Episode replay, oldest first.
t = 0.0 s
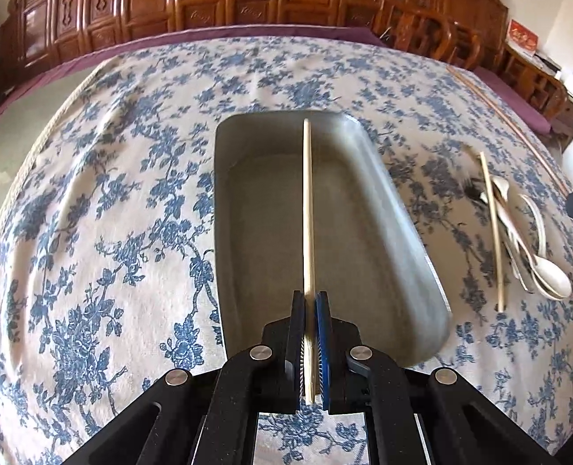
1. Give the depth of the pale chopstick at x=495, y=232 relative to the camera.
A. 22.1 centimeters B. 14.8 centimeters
A.
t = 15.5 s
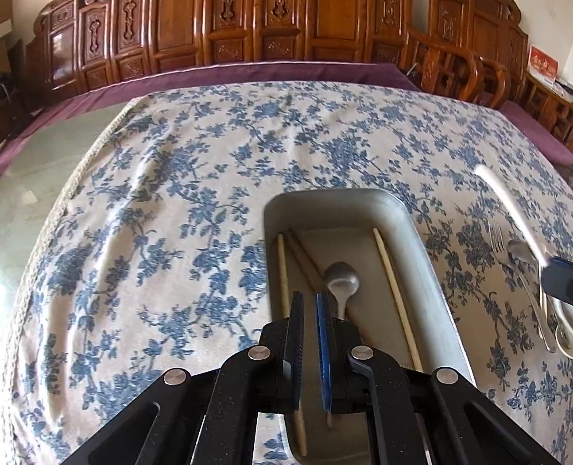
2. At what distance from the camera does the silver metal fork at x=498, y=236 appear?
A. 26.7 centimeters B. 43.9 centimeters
A.
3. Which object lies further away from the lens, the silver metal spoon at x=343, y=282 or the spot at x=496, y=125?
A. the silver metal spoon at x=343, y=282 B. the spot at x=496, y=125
B.
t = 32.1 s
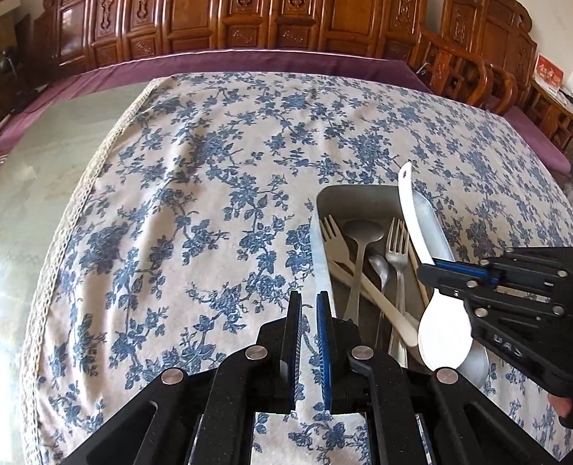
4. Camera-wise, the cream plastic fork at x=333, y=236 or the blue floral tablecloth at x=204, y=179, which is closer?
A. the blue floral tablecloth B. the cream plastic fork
B.
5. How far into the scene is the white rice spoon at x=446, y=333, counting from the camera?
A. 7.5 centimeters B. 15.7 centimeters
B.
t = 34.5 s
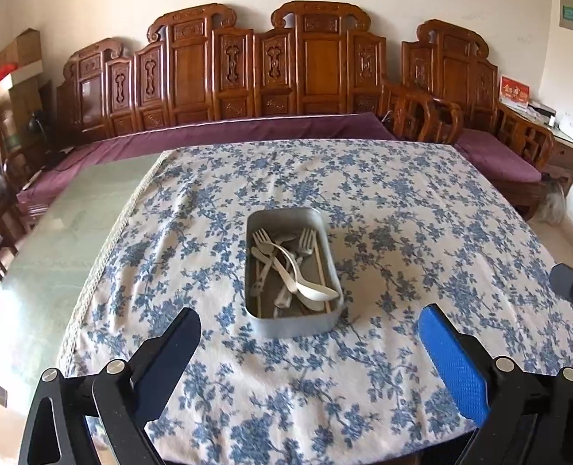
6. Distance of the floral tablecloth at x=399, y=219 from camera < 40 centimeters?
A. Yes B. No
B.
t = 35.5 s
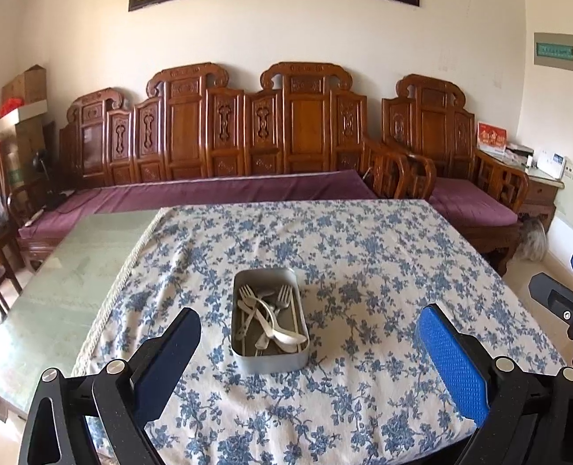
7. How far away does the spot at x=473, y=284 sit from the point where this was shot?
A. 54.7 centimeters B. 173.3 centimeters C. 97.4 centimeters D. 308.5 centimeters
A.
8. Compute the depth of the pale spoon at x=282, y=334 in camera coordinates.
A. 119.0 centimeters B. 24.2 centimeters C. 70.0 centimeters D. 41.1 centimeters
D.
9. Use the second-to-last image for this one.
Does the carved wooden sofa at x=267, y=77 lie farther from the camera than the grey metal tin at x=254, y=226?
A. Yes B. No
A.
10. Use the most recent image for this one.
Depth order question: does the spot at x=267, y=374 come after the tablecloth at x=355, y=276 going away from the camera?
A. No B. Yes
A.
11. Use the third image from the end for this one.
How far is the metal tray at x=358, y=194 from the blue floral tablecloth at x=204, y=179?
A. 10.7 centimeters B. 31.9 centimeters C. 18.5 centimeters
C.
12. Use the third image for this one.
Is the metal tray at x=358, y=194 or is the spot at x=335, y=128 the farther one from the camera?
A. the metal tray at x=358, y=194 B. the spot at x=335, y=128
B.
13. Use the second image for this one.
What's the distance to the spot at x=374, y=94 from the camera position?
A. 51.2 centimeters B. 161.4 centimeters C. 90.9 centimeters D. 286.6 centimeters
A.
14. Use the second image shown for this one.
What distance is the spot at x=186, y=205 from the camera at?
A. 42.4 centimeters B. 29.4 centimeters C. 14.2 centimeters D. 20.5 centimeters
B.
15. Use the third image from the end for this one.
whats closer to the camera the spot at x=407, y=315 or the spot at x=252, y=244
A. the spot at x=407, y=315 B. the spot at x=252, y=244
A.
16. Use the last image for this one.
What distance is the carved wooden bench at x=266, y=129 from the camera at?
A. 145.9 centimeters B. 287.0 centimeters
A.
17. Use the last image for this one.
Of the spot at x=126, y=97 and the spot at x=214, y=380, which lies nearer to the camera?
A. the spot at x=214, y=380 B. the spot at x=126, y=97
A.
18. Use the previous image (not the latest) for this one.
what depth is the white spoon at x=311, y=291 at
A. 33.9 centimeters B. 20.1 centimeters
A.
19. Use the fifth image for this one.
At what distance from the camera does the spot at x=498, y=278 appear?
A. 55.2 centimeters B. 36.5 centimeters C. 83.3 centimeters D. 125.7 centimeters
A.
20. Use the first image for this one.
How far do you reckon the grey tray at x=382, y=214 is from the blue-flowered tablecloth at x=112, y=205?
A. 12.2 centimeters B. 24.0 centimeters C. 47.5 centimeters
B.
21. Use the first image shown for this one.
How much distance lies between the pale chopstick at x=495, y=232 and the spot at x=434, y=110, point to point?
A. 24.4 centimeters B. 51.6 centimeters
A.
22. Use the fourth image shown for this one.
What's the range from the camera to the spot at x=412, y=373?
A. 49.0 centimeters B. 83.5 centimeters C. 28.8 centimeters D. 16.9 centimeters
C.
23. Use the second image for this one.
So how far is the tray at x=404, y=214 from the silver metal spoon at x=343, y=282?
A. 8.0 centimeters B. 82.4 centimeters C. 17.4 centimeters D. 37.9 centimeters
A.
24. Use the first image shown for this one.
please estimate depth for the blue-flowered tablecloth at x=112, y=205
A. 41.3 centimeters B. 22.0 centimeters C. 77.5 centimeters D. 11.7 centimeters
B.
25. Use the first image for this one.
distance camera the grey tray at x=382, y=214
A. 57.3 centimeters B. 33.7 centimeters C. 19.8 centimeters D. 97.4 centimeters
C.
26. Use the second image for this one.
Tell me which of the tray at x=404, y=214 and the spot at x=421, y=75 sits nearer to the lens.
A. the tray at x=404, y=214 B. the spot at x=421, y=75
A.
